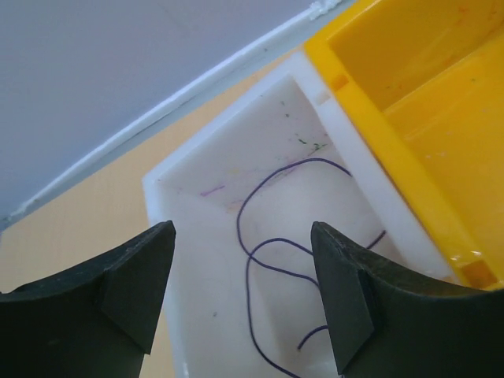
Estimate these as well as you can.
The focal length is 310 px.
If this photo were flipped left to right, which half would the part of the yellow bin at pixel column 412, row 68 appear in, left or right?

Left.

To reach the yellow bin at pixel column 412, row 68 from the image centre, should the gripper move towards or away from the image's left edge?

Away from.

